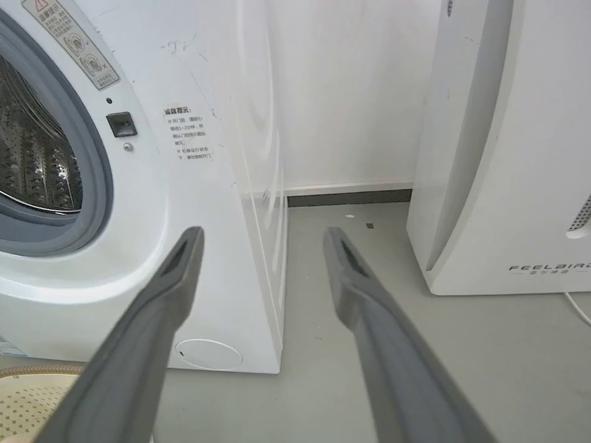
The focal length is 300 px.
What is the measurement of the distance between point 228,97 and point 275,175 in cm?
34.4

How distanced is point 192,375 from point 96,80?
0.527 metres

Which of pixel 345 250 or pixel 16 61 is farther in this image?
pixel 16 61

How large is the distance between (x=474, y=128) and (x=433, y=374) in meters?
0.472

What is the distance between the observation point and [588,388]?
1.658ft

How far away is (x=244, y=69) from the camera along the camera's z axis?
342 mm

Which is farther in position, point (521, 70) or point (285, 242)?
point (285, 242)

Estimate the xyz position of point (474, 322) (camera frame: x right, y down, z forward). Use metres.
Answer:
(0.339, 0.191, 0.612)

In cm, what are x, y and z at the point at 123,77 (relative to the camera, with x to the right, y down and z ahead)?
(-14.2, -11.9, 23.3)

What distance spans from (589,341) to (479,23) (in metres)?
0.564

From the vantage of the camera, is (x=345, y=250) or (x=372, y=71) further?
(x=372, y=71)

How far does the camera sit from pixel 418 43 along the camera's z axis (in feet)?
2.143

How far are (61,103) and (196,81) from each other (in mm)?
136

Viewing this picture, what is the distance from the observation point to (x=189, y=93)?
0.224 m

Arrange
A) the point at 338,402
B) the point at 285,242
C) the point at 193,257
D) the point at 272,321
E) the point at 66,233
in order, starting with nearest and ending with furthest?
the point at 193,257
the point at 66,233
the point at 272,321
the point at 338,402
the point at 285,242

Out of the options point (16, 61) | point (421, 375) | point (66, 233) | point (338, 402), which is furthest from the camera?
point (338, 402)

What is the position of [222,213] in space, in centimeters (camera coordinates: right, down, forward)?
(-7.3, -0.8, 29.7)

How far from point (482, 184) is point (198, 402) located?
580 mm

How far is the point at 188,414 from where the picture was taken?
50.8 centimetres

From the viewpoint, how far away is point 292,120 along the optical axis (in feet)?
2.521

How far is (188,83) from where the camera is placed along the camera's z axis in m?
0.220

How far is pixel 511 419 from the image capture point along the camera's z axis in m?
0.483

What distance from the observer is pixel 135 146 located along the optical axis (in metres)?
0.273
